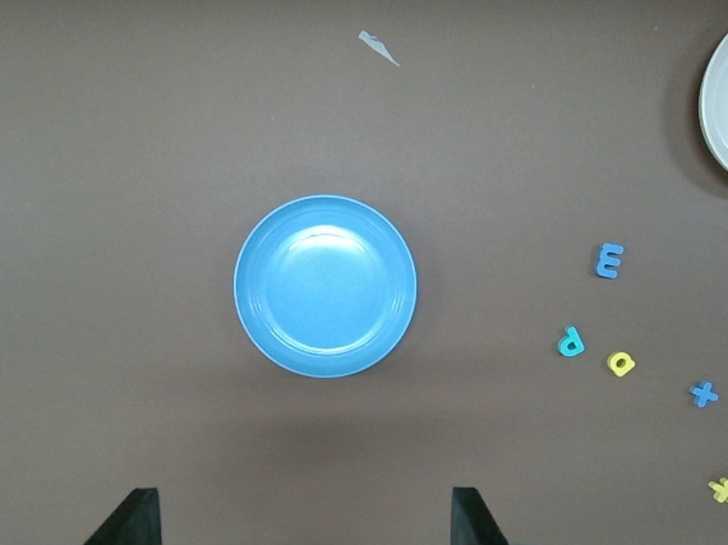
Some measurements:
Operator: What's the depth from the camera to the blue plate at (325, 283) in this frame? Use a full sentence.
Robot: The blue plate at (325, 283) lies at roughly 55.0 centimeters from the camera.
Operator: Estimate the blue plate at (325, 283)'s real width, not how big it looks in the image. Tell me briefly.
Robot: The blue plate at (325, 283) is approximately 19.6 centimeters in width.
